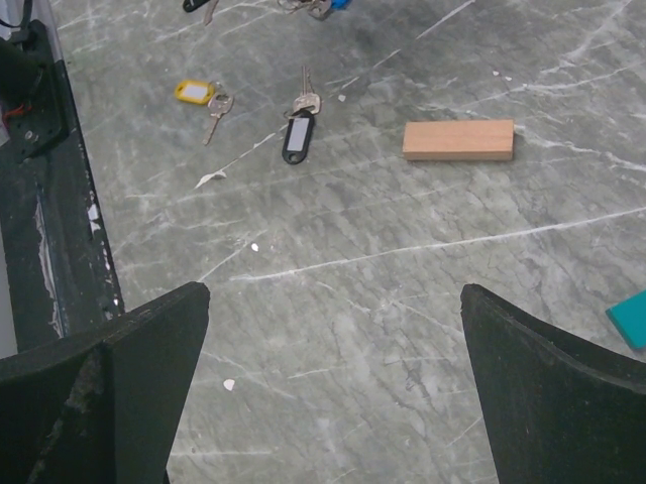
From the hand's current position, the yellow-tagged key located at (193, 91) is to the left.
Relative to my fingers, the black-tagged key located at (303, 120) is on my left.
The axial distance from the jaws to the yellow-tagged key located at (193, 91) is 29.9 cm.
